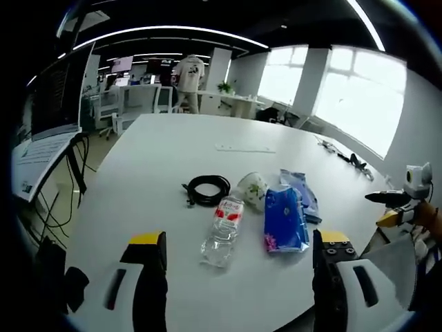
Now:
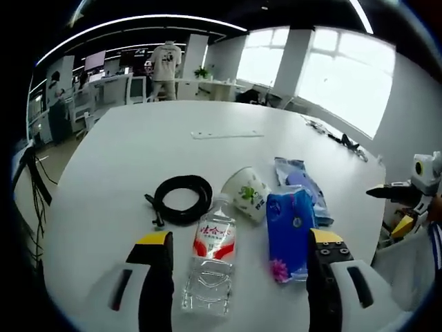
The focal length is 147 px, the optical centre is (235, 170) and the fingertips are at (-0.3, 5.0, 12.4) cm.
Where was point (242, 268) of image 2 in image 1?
[245, 238]
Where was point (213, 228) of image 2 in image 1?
[229, 204]
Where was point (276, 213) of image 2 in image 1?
[271, 202]
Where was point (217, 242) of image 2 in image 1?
[230, 211]
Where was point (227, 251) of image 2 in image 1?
[236, 217]
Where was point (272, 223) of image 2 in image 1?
[268, 209]
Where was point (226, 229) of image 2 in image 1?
[237, 206]
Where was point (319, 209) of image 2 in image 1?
[311, 210]
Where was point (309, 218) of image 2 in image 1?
[294, 209]
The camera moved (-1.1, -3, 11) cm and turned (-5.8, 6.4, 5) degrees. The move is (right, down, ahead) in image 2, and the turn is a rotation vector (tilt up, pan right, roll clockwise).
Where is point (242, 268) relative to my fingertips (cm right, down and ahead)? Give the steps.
In image 1: (245, 238)
Lens distortion: too large to triangulate
Depth by eye ~ 17.1 cm
Right of the camera ~ 1.0 cm
Down from the camera ~ 13.4 cm
From the fingertips = (right, down, depth) - fingertips = (1.0, 13.4, 17.1) - (-0.3, 5.0, 12.4) = (1.3, 8.4, 4.7) cm
Between the fingers? no
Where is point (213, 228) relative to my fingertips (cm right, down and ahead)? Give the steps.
In image 1: (229, 204)
Lens distortion: too large to triangulate
Depth by eye ~ 15.8 cm
Right of the camera ~ -2.5 cm
Down from the camera ~ 6.6 cm
From the fingertips = (right, down, depth) - fingertips = (-2.5, 6.6, 15.8) - (-0.3, 5.0, 12.4) = (-2.2, 1.6, 3.4) cm
Between the fingers? no
